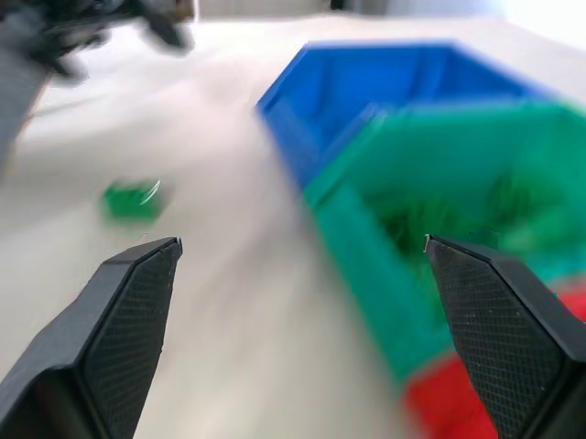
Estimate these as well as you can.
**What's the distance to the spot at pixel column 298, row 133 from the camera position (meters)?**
About 0.246 m.

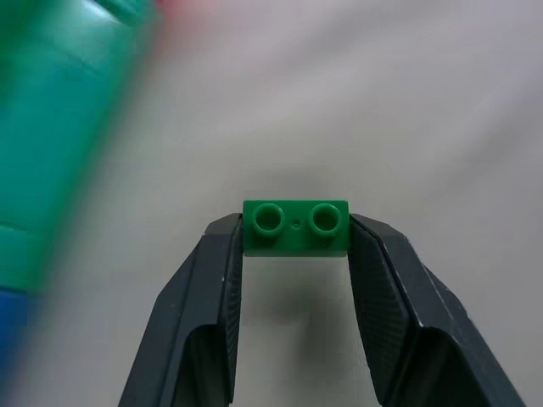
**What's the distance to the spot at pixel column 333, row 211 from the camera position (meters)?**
About 0.095 m.

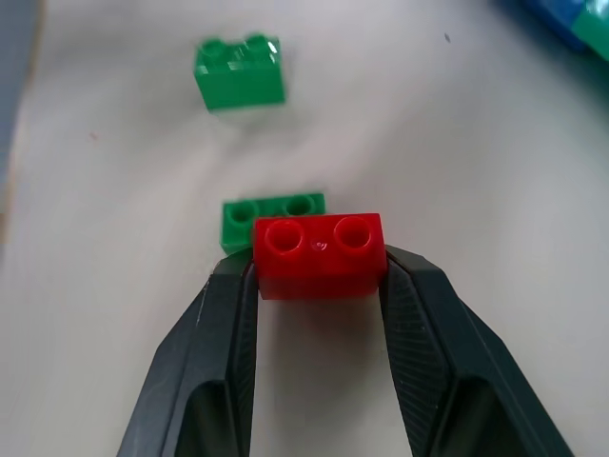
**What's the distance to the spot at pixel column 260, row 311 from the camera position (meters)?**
About 0.107 m.

